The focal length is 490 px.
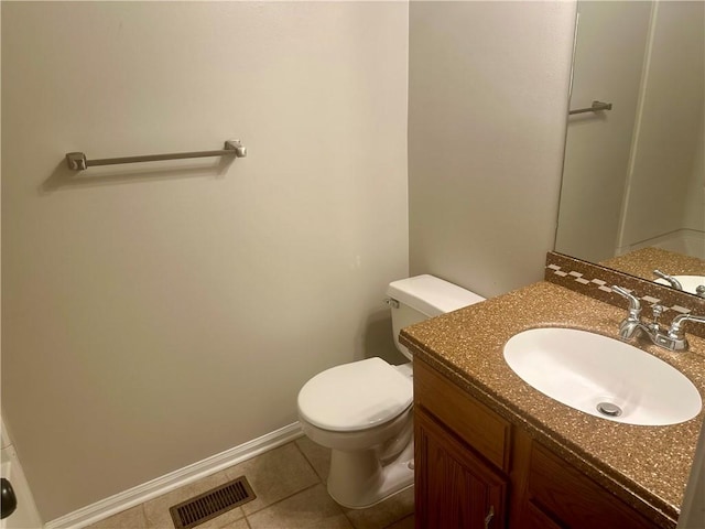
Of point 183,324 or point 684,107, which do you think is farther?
point 183,324

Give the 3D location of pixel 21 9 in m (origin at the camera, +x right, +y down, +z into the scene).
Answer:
(-0.87, -0.67, 1.28)

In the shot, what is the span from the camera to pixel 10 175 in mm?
1362

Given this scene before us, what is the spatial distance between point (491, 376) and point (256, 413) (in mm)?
1260

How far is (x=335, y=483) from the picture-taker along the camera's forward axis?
1.82 meters

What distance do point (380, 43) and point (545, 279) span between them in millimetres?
1049

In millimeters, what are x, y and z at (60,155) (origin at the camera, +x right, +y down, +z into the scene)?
(-844, -313, 1406)

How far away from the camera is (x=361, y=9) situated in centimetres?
175

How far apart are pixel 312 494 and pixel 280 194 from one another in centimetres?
115

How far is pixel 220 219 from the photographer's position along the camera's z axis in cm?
170

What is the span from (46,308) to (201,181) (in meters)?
0.61

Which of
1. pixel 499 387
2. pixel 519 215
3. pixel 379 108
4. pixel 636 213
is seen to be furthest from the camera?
pixel 379 108

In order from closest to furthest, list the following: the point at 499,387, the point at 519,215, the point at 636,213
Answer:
the point at 499,387 → the point at 636,213 → the point at 519,215

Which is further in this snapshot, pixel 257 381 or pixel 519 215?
pixel 257 381

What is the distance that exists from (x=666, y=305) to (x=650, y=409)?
0.96ft

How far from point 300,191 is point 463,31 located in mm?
785

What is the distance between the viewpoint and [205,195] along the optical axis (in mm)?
1653

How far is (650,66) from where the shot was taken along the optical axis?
124cm

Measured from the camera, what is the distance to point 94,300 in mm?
1568

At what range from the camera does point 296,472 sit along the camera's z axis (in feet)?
6.48

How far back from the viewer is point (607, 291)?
1376 mm

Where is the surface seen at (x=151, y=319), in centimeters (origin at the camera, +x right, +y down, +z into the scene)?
(-70, 19, 169)
